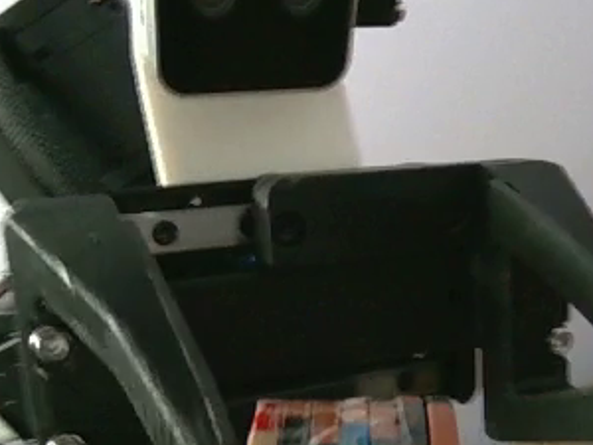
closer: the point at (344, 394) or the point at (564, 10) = the point at (344, 394)
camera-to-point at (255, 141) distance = 179 millimeters
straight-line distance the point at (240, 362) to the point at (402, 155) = 500 millimeters
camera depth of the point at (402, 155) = 653 millimeters
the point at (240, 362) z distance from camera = 171 millimeters
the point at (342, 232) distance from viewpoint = 170 millimeters
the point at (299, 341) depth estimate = 175 millimeters
